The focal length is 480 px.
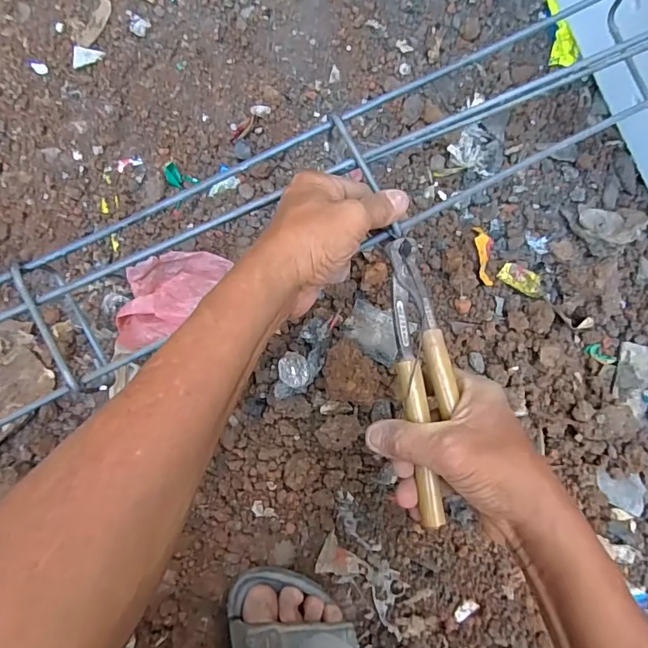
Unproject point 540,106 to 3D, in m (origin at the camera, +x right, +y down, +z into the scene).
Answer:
(0.279, -0.279, 0.603)

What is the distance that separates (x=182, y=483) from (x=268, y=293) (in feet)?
0.393

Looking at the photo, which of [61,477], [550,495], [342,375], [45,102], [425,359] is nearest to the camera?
[61,477]

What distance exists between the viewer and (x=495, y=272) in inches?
22.74

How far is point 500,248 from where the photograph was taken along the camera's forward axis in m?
0.581

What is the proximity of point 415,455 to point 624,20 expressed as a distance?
530 mm

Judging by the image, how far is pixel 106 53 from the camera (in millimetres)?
613

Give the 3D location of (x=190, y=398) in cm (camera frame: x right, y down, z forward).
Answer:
(-7.0, 3.9, 25.1)

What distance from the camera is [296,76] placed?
0.616 meters

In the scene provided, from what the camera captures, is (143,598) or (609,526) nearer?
(143,598)

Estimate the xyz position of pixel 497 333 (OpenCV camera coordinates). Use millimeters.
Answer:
(204, 11, 559)

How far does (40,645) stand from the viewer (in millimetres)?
187

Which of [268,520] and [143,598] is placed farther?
[268,520]

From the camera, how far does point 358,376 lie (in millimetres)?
543

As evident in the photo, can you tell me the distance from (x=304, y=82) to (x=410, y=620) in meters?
0.664

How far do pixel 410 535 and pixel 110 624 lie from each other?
15.48 inches

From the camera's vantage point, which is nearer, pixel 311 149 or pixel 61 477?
pixel 61 477

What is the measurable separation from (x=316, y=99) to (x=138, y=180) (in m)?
0.254

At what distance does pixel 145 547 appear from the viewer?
0.223m

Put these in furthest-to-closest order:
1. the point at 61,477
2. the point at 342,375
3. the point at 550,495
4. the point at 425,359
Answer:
the point at 342,375 > the point at 425,359 > the point at 550,495 > the point at 61,477

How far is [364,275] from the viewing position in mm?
586

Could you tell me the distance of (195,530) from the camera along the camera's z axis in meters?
0.548

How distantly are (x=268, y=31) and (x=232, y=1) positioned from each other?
6.2cm
